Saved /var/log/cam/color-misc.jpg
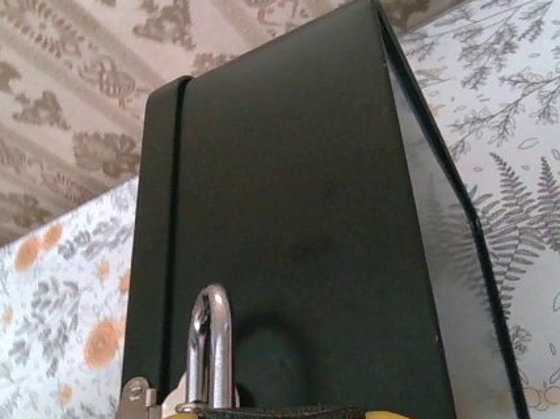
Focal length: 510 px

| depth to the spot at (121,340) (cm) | 40.2 |
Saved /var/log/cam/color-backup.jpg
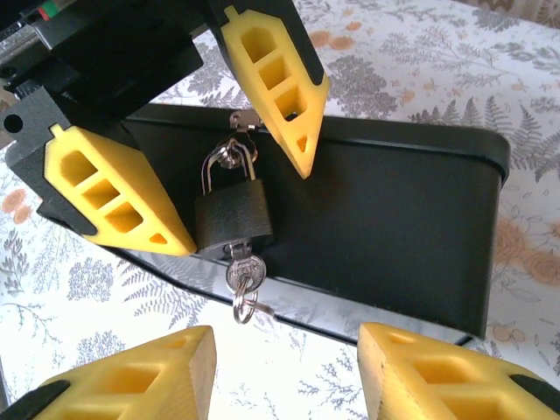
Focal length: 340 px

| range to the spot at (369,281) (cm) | 12.7 |
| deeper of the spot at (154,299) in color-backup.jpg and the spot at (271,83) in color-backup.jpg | spot at (154,299) in color-backup.jpg |
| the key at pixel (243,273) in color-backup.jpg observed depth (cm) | 13.5 |
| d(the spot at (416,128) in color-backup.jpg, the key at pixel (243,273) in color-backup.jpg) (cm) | 9.8 |
